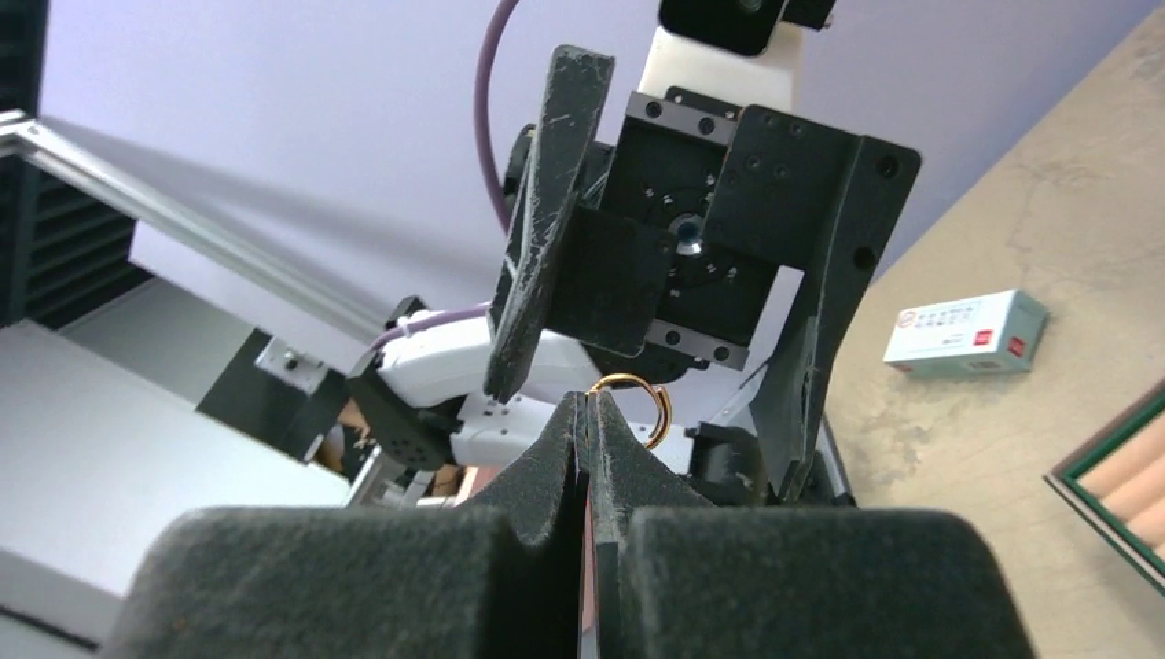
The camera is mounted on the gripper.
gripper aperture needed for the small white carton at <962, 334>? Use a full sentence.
In reality, the small white carton at <962, 334> is 61 mm wide.
